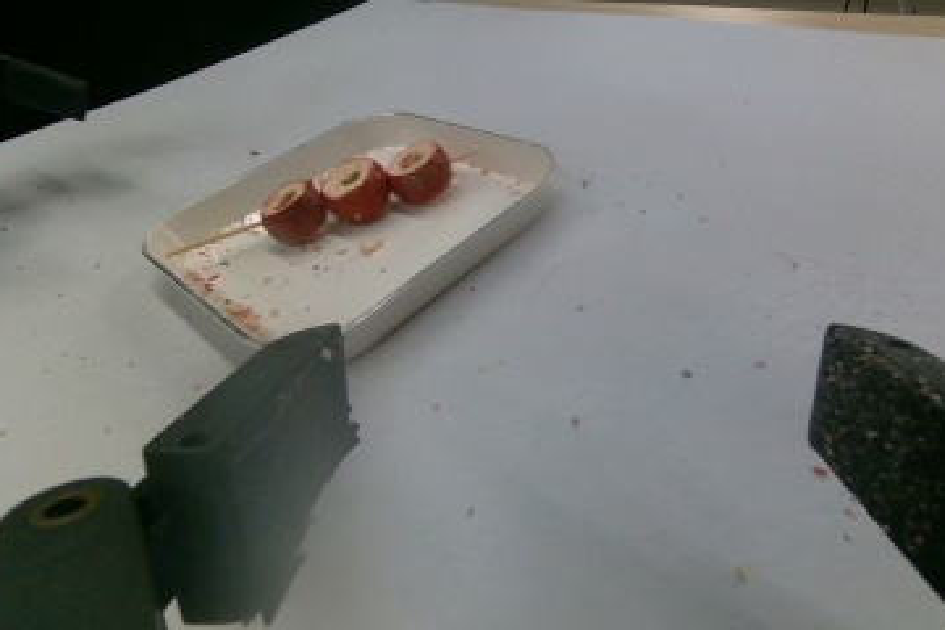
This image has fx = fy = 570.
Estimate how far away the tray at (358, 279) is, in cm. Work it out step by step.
Actual size ≈ 15.3 cm
Edge pixels: (214, 311), (528, 142)
Apparent size = √((528 - 214)² + (311 - 142)²) = 357 px
Depth = focal length · actual size / apparent size = 570 · 15.3 / 357 = 24.4 cm
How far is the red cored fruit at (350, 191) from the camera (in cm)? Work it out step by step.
Actual size ≈ 2.8 cm
Edge pixels: (324, 191), (387, 191)
Apparent size = 387 - 324 = 63 px
Depth = focal length · actual size / apparent size = 570 · 2.8 / 63 = 25.3 cm
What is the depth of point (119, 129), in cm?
43.3
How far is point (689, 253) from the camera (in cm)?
21.3
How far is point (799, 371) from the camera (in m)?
0.164
